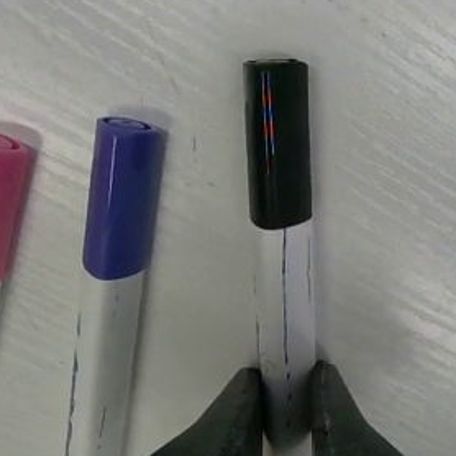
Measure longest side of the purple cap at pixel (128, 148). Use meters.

0.031

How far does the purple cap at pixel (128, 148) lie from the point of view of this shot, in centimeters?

12.2

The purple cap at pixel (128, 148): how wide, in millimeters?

13

